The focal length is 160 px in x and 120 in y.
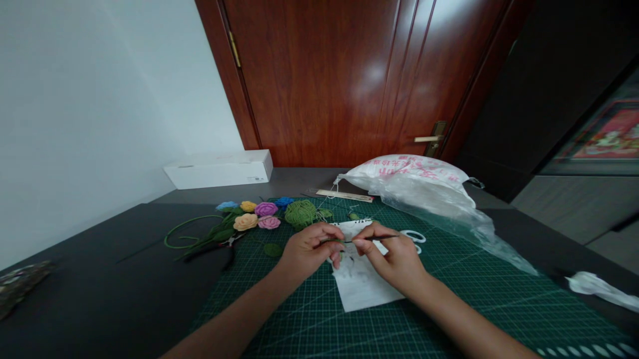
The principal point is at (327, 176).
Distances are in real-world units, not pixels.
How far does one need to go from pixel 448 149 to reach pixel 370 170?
54.7cm

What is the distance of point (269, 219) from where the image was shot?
0.41m

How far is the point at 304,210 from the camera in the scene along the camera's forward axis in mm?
396

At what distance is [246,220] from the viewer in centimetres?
40.8

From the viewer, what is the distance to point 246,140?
796mm

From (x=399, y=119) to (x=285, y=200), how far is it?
0.68 meters

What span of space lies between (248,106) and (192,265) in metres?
0.77

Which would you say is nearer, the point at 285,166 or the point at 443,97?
the point at 443,97

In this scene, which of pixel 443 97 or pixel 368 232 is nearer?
pixel 368 232

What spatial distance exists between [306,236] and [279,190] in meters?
0.43

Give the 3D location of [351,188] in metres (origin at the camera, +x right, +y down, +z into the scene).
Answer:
(0.088, 0.057, 0.577)

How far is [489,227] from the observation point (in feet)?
0.85

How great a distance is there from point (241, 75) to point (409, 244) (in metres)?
0.91

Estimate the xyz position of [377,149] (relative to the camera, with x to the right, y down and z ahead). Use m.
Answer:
(0.258, -0.185, 0.816)

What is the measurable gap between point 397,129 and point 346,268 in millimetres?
759

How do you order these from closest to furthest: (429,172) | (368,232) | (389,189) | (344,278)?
1. (368,232)
2. (344,278)
3. (389,189)
4. (429,172)

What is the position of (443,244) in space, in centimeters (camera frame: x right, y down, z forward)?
(26.4, 20.4, 36.0)

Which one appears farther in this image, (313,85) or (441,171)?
(313,85)

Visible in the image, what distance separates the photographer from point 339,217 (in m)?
0.45

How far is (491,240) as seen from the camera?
25.5cm

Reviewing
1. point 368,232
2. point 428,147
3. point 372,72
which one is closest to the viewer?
point 368,232

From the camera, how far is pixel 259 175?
661 millimetres

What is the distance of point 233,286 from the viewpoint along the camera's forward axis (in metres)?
0.28
